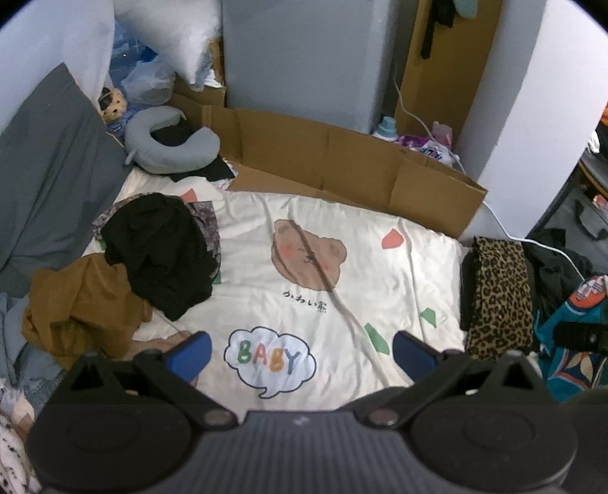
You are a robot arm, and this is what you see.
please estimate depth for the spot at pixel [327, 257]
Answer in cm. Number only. 66.4
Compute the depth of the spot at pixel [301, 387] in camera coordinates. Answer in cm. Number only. 48.7
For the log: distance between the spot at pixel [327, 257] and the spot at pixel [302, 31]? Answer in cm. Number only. 58.5
